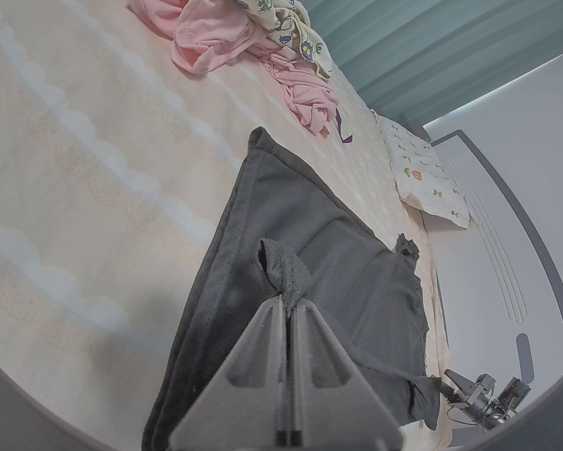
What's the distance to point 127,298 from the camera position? Point 127,298 sits about 0.102 m away.
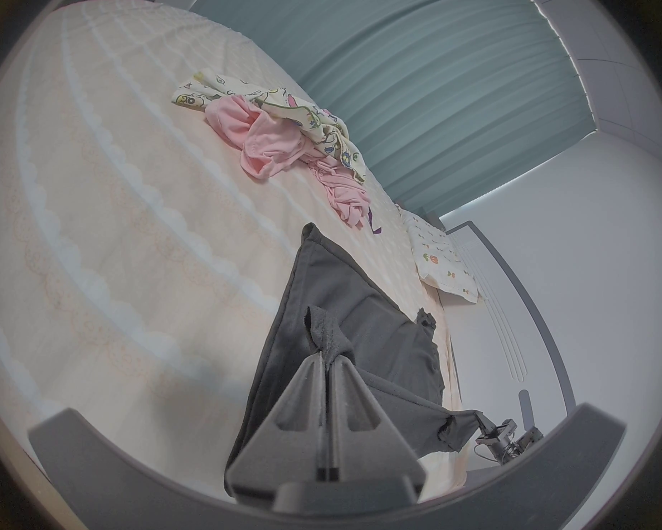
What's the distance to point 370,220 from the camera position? Point 370,220 sits about 0.515 m away.
